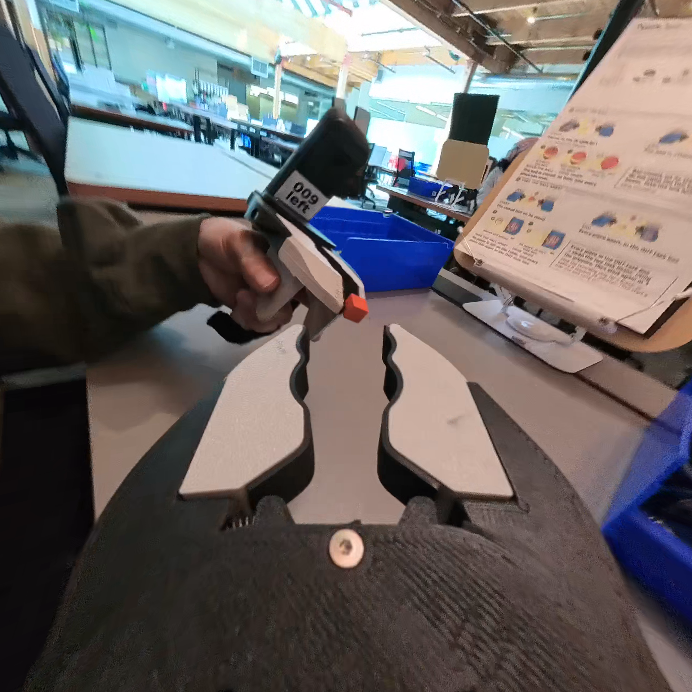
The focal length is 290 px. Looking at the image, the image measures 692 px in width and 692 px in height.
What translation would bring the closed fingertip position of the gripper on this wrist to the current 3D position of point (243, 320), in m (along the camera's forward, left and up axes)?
(0.100, 0.086, 0.013)

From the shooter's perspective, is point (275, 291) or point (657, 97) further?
point (657, 97)

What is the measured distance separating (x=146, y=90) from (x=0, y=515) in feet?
21.863

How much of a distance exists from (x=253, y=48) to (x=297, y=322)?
6.958m

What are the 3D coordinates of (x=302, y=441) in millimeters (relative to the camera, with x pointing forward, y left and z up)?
(73, 11, -24)

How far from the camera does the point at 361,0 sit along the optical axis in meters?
4.880

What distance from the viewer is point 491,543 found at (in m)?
0.051

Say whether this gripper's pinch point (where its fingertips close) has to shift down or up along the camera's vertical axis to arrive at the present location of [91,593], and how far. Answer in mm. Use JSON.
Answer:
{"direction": "down", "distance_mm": 49}

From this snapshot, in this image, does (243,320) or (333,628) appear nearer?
(333,628)

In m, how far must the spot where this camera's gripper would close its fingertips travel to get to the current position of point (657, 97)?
0.620

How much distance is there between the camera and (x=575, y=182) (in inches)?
17.33

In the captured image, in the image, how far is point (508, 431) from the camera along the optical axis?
0.076 meters

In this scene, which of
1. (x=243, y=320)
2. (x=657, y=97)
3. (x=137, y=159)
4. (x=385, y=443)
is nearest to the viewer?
(x=385, y=443)

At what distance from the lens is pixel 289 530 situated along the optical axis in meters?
0.052

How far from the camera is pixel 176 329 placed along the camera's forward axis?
34.0cm

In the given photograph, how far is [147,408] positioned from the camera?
24.8cm

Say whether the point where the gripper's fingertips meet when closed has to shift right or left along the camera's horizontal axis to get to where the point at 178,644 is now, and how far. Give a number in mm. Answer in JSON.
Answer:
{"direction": "left", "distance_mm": 23}

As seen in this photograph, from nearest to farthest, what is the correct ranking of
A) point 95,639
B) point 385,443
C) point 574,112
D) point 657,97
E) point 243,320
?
point 95,639 → point 385,443 → point 243,320 → point 657,97 → point 574,112

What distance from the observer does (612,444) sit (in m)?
0.342

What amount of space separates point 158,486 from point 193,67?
7.127m

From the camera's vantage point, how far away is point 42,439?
0.240 meters

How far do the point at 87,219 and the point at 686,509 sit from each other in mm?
525

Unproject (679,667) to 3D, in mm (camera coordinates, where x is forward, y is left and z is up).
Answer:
(179, -206, -198)

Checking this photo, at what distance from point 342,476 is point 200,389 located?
6.16 inches

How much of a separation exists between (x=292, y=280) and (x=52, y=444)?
249 millimetres

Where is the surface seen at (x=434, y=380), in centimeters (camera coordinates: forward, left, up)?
(9.4, -2.8, -1.1)

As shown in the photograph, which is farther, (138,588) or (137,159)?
(137,159)
